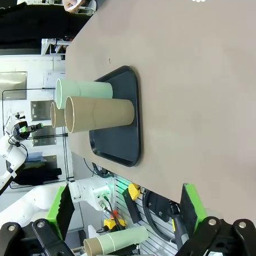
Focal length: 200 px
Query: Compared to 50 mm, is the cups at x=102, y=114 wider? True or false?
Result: True
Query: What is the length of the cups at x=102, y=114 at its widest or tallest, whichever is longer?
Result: 173 mm
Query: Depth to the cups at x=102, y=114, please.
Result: 454 mm
